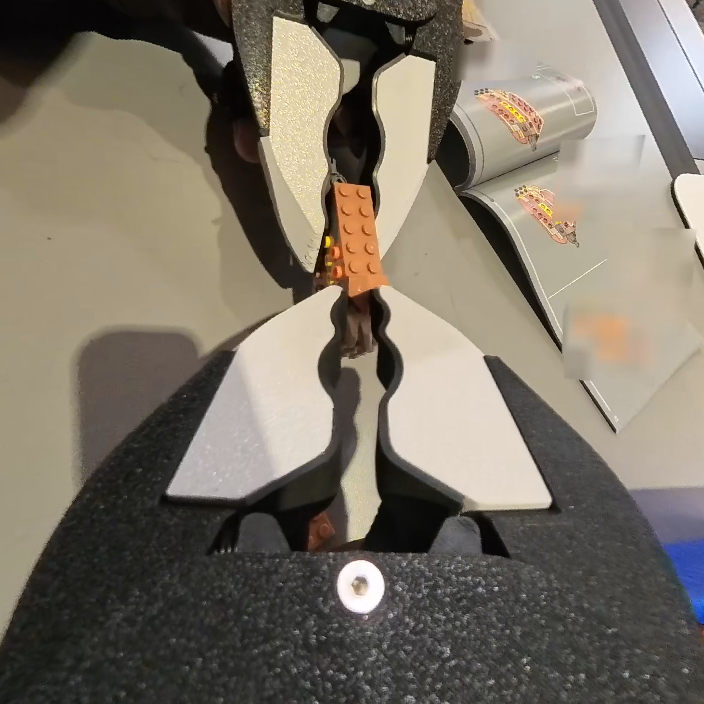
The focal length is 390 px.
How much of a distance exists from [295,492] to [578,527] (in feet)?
0.152

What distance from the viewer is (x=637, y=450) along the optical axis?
0.254 metres

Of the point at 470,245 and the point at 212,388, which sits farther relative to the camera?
the point at 470,245

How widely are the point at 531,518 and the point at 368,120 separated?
0.157 m

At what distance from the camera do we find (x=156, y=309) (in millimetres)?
185

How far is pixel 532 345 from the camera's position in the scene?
0.248 meters

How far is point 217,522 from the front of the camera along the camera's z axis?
2.52 inches

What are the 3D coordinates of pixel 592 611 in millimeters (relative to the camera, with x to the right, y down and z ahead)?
(30, 32, 51)

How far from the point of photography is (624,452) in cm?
25.0

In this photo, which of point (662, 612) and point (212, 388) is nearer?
point (662, 612)

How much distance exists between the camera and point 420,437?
0.251 feet

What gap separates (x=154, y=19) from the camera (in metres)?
0.218

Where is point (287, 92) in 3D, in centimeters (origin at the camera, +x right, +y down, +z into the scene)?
(-2.4, -9.7, 13.6)

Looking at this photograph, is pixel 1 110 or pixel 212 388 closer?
pixel 212 388

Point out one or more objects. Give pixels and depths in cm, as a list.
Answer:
- assembly (357,238): 15.0 cm

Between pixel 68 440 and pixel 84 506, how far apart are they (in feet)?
0.404

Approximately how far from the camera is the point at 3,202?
6.89 inches

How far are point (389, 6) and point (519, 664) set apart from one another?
0.189 meters
